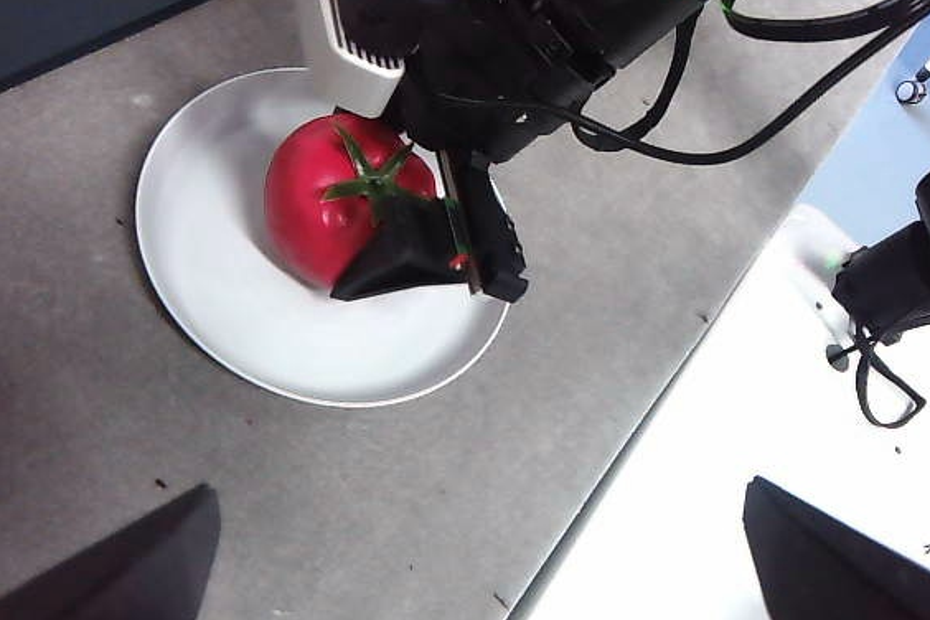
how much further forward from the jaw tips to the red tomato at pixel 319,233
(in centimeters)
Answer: around 21.9 cm
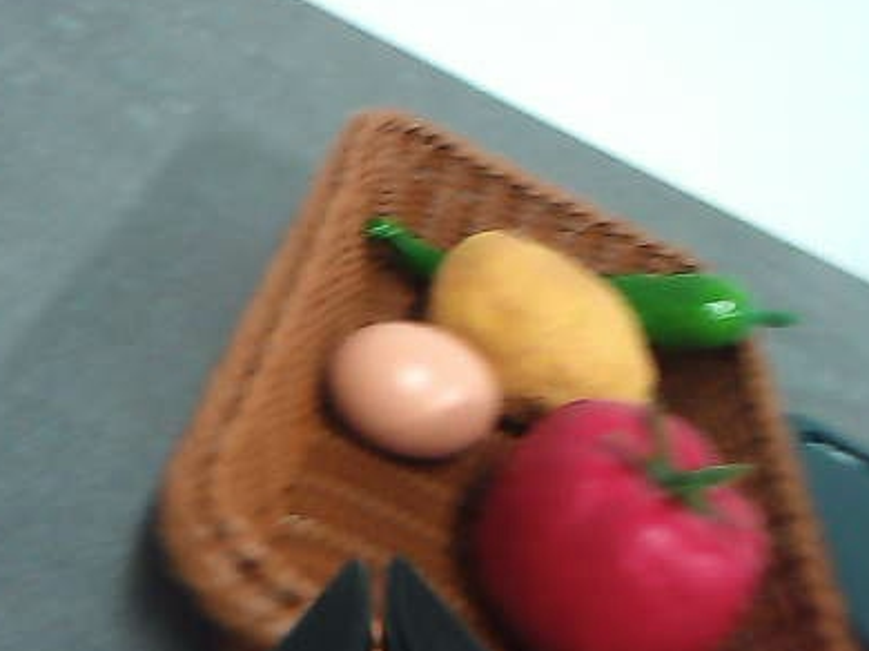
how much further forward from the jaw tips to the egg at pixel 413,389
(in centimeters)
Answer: around 19.5 cm
